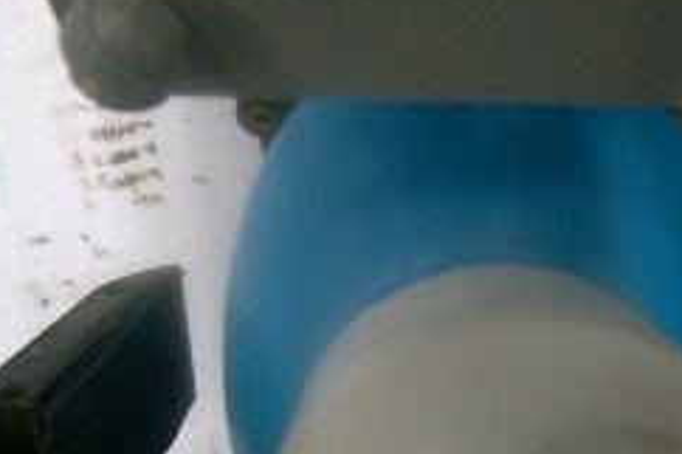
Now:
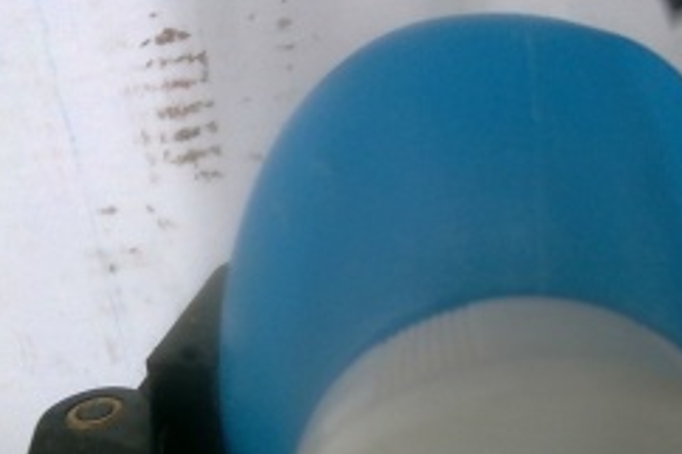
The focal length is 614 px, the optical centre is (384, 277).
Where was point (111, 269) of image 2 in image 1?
[43, 302]
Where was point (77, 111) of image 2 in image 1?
[3, 133]
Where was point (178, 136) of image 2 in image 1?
[114, 159]
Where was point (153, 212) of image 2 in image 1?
[89, 241]
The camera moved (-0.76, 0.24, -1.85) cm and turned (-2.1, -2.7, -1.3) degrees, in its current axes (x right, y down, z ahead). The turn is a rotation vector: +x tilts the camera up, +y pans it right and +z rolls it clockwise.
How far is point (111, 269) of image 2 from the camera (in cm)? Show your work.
Match in image 1: (43, 302)
Lens distortion: small
Corrected for the turn = (43, 302) rotated by (2.1, 2.7, 1.3) degrees = (80, 272)
Shift in x = 80 - 111 = -31 px
Pixels from centre = 80 - 384 = -304 px
Depth = (focal length × move right - pixels from centre × move ahead) / shift = (614 × (-0.76) - (-304) × (-1.85)) / (-31) = (-466.64 - 562.4) / (-31) = -1029.04 / (-31) = 33.2 cm
